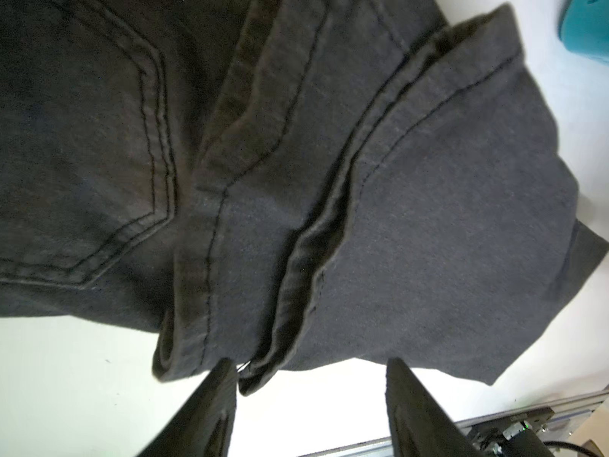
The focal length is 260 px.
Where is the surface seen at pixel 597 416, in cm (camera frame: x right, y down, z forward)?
(65.6, 39.4, 55.2)

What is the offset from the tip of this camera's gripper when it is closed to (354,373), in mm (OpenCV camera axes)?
(49, 87, 164)

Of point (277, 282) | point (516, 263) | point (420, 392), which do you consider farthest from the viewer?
point (516, 263)

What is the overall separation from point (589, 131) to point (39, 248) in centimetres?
35.0

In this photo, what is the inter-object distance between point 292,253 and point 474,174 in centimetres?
10.1

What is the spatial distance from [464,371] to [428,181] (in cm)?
27.1

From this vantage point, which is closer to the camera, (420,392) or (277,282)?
(420,392)

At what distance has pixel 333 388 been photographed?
26.3 cm

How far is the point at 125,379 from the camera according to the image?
19.0cm

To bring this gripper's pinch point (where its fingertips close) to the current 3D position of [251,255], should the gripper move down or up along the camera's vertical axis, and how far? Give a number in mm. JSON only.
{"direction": "up", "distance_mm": 37}

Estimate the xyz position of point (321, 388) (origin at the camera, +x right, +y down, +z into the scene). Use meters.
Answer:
(0.017, 0.151, 0.258)

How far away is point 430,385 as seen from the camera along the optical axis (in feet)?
1.014

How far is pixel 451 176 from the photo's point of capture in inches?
4.88

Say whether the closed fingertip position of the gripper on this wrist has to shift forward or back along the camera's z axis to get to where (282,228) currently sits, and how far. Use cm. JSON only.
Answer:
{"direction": "forward", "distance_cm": 3.7}

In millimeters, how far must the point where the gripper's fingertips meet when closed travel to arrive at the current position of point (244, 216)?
70

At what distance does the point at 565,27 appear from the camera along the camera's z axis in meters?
0.144

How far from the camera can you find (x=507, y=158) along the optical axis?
0.132 m

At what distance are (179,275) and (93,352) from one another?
104 millimetres

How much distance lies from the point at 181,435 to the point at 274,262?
8.4cm

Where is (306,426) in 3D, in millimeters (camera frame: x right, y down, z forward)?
(3, 202, 280)

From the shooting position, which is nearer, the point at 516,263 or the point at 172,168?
the point at 172,168

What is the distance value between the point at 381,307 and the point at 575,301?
0.327 meters

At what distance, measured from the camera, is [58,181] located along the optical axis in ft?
0.342

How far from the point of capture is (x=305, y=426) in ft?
0.918

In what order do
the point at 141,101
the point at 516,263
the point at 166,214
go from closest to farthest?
the point at 141,101 < the point at 166,214 < the point at 516,263

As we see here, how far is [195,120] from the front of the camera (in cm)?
10.8
